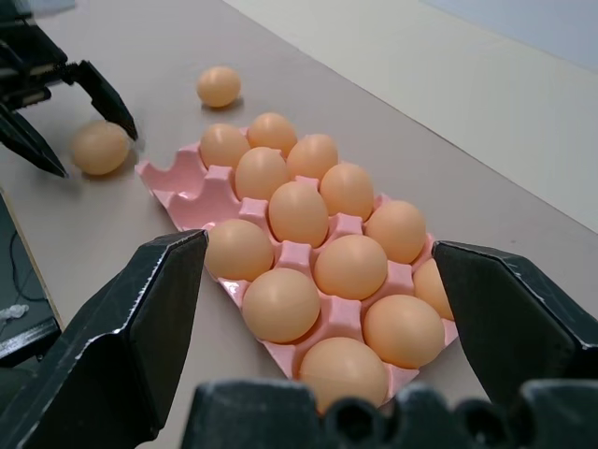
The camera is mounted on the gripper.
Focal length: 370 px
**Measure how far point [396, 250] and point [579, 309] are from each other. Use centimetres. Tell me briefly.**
The estimated distance from point [579, 309] to point [396, 250] is 17.4 centimetres.

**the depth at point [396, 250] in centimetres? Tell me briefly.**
The depth of point [396, 250] is 23.6 centimetres.

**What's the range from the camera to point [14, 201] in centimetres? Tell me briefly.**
The depth of point [14, 201] is 27.7 centimetres.

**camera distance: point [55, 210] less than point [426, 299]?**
No

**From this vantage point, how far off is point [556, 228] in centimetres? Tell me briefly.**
Point [556, 228] has a depth from the camera of 30.7 centimetres.

